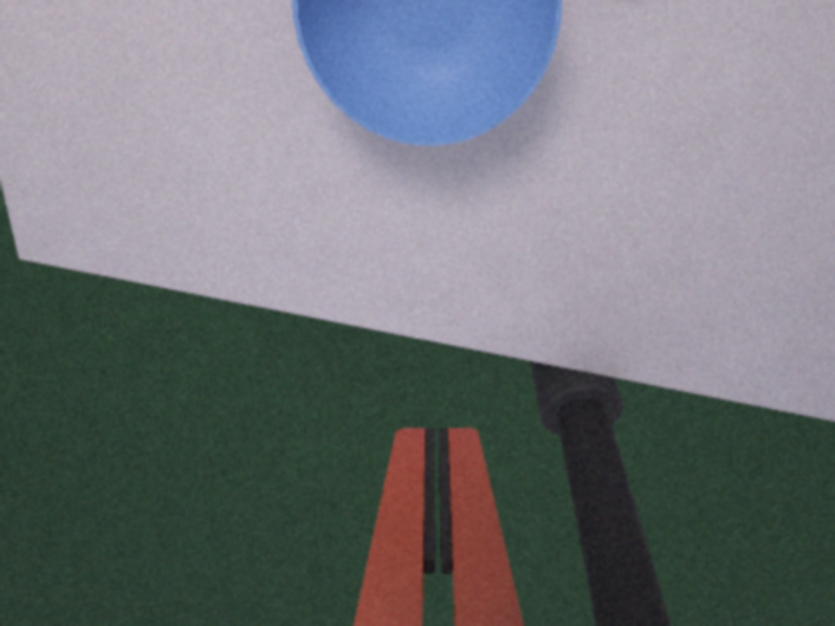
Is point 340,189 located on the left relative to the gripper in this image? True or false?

True.

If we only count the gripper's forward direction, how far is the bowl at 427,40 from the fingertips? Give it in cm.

29.8 cm.

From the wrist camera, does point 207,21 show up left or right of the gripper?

Left.

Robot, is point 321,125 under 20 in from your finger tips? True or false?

True.

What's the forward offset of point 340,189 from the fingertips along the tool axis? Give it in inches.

12.7 in.

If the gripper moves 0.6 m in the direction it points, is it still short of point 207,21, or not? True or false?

False.

